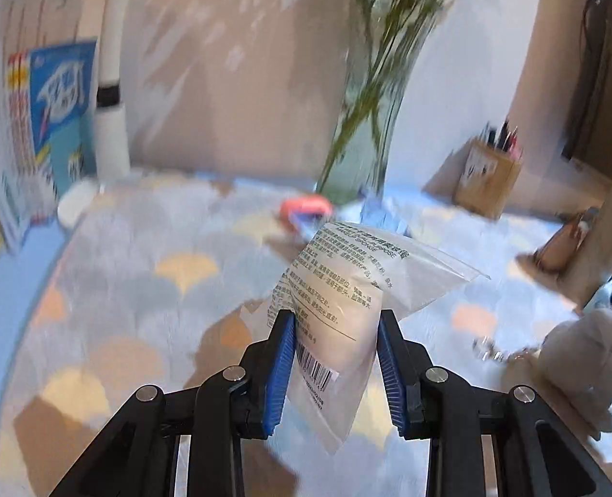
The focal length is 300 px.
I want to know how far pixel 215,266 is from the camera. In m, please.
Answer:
Approximately 0.250 m
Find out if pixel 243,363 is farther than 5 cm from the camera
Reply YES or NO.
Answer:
YES
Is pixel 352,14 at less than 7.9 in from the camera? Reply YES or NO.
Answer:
NO
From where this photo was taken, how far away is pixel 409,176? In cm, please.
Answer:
Approximately 45.6 cm
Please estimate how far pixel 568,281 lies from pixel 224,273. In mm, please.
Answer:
Approximately 425 mm
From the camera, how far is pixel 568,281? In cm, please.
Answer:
Approximately 28.4 cm
